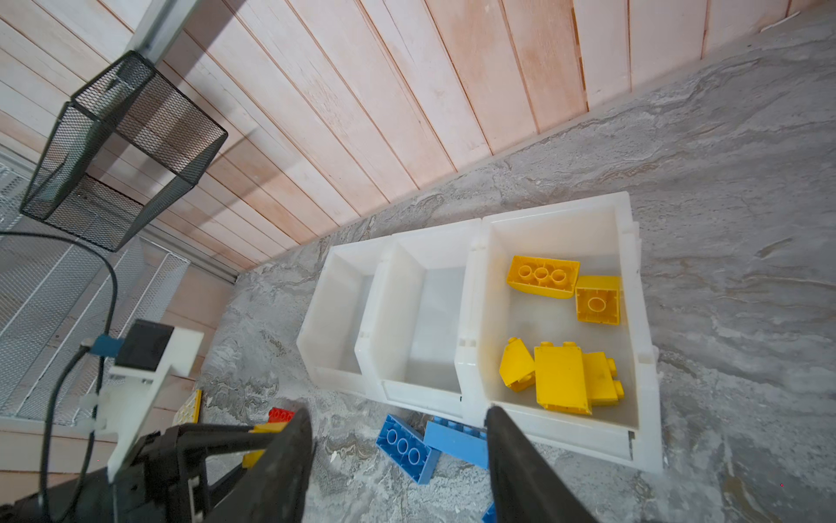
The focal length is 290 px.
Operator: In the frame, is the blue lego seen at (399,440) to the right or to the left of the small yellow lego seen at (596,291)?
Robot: left
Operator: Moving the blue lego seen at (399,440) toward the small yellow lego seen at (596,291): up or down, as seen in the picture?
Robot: up
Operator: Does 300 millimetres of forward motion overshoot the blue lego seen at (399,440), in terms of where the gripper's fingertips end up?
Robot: yes
